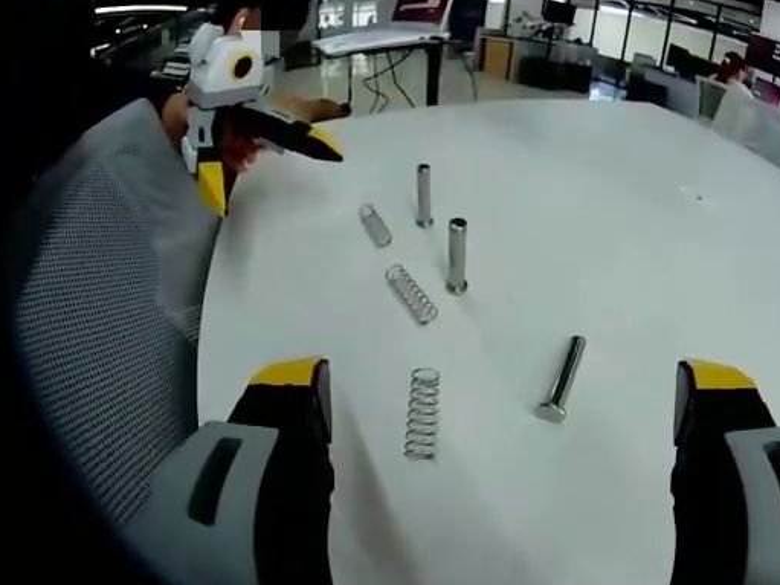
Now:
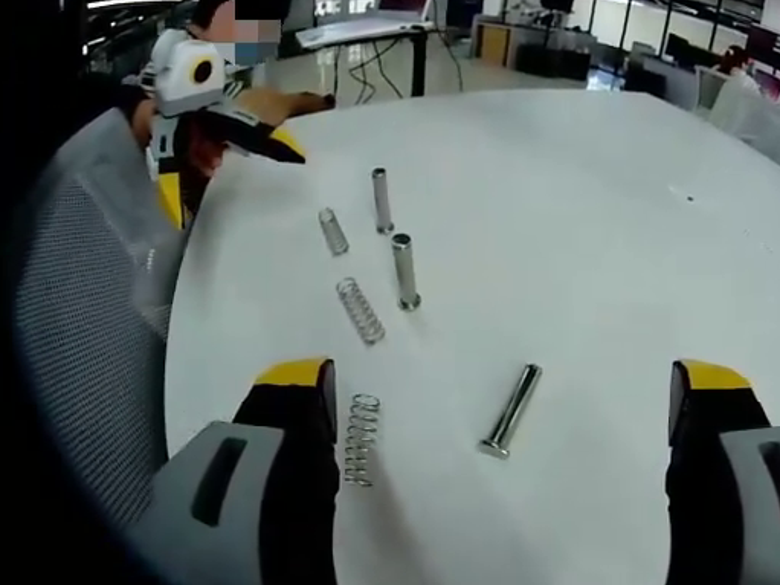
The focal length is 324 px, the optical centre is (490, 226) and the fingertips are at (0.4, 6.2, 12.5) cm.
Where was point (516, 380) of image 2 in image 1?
[564, 350]
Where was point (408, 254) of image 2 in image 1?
[463, 237]
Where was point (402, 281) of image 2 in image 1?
[453, 265]
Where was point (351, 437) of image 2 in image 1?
[413, 410]
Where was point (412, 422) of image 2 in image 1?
[467, 395]
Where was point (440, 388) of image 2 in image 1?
[494, 361]
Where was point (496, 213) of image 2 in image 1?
[526, 209]
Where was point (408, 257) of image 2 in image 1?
[462, 240]
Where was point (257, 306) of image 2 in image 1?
[300, 294]
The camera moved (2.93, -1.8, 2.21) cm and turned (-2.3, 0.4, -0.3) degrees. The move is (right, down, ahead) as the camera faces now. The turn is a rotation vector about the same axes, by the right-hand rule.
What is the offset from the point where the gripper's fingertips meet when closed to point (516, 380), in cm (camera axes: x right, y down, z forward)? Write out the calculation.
Same point in image 1: (564, 350)
Lens distortion: too large to triangulate
Depth: about 17.7 cm
Right of the camera: about 1.6 cm
Down from the camera: about 9.2 cm
Offset = (right, down, depth) - fingertips = (1.6, 9.2, 17.7) - (0.4, 6.2, 12.5) = (1.2, 3.0, 5.2) cm
Between the fingers? no
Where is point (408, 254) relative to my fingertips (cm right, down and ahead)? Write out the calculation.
Same point in image 1: (463, 237)
Lens distortion: small
Without the rotation = (463, 237) rotated by (2.3, -0.4, 0.3) degrees = (461, 224)
Disparity in x = 461 - 408 = 53 px
Pixels from centre = 461 - 490 = -29 px
Depth = (focal length * move right - pixels from centre * move ahead) / disparity = (324 * 2.93 - (-29) * 2.21) / 53 = (949.32 - (-64.09)) / 53 = 1013.41 / 53 = 19.1 cm
Right of the camera: about -5.0 cm
Down from the camera: about 1.7 cm
Offset = (right, down, depth) - fingertips = (-5.0, 1.7, 19.1) - (0.4, 6.2, 12.5) = (-5.4, -4.5, 6.6) cm
Between the fingers? no
